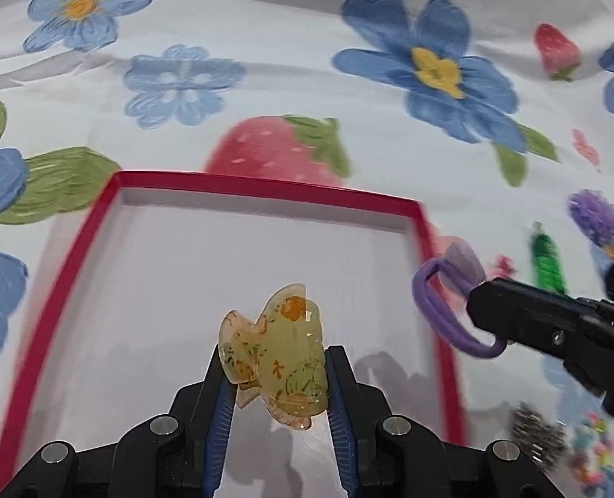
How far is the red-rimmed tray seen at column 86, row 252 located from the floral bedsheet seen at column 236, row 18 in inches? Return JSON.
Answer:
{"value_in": 11.7}
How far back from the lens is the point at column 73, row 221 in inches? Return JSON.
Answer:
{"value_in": 8.3}
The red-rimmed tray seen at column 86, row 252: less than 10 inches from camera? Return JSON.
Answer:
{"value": true}
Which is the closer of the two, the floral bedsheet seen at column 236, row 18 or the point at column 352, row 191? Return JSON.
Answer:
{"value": "point at column 352, row 191"}
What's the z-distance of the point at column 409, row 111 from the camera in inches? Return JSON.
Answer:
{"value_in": 13.7}
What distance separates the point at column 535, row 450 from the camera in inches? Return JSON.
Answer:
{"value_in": 7.0}
